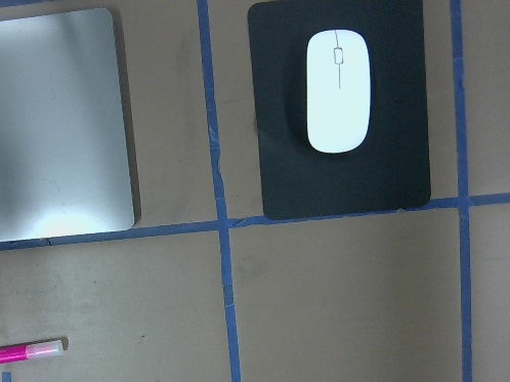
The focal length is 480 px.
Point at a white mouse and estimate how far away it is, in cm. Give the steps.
Position in the image: (338, 89)
Edges: (338, 30), (338, 152)
Span in the image = 152 − 30 = 122 px
Physical span ≈ 11.1 cm
Distance = focal length × physical span ÷ span in the image = 480 × 11.1 ÷ 122 = 43.7 cm
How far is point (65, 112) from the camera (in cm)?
47.2
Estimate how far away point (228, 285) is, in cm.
49.3
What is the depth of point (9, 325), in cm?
51.1
